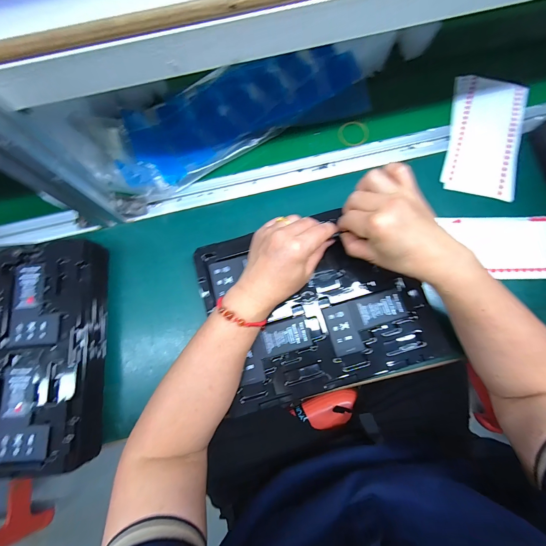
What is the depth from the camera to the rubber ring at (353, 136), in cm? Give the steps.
Edges: (337, 133), (369, 133)
Real size across the view ≈ 5.2 cm
Apparent size = 369 − 337 = 32 px
Focal length ≈ 280 px
Depth = focal length × real size ÷ apparent size = 280 × 5.2 ÷ 32 = 45.5 cm
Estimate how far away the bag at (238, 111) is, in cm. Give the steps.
Edges: (116, 169), (352, 55)
Real size across the view ≈ 41.6 cm
Apparent size = √((352 − 116)² + (169 − 55)²) = 262 px
Depth = focal length × real size ÷ apparent size = 280 × 41.6 ÷ 262 = 44.5 cm
